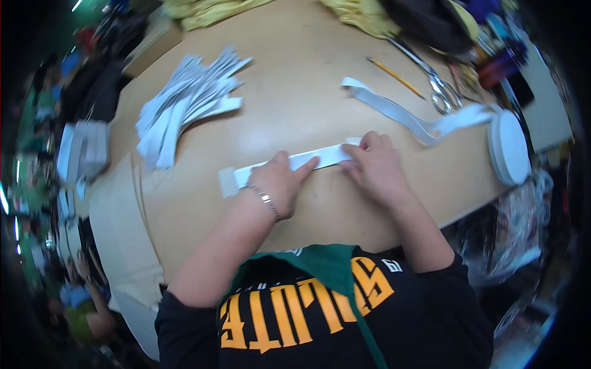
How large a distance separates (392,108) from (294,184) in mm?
226

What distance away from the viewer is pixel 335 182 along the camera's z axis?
12.94 inches

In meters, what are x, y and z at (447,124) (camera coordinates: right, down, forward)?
(0.319, -0.132, 0.279)

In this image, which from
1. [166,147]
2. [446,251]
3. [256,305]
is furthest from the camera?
[166,147]

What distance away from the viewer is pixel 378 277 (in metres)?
0.179

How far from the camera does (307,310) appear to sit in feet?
0.567

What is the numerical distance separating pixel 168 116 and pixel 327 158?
0.336 meters

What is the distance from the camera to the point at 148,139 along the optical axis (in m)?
0.331

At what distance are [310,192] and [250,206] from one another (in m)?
0.146

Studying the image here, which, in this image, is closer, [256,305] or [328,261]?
[256,305]

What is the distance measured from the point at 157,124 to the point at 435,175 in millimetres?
595

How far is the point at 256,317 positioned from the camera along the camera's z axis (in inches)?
6.54

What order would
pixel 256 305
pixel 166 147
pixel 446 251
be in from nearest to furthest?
pixel 256 305
pixel 446 251
pixel 166 147

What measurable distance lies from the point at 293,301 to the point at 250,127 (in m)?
0.300

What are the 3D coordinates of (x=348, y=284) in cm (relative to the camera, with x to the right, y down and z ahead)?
(6.0, 10.5, 18.2)

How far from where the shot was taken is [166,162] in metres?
0.348

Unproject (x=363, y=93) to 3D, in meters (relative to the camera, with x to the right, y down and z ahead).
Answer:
(0.126, -0.172, 0.294)

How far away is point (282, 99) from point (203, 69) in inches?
7.93

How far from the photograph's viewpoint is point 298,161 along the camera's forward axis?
29.9 centimetres

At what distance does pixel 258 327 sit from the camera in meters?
0.155

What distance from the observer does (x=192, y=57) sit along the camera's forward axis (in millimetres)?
325

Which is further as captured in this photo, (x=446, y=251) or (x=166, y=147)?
(x=166, y=147)
